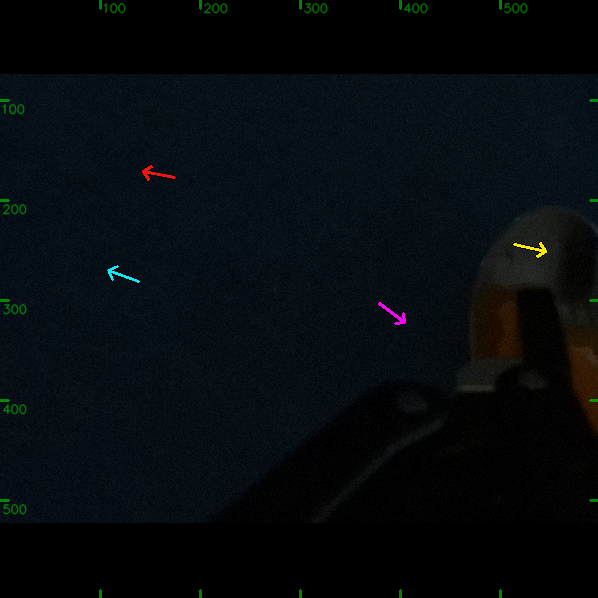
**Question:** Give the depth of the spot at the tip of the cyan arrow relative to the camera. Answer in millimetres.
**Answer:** 204

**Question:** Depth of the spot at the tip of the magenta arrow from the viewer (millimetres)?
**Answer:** 191

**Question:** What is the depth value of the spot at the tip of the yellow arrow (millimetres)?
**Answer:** 181

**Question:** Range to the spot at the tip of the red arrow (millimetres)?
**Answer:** 202

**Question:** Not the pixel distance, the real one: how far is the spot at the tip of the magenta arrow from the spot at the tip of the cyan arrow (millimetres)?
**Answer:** 69

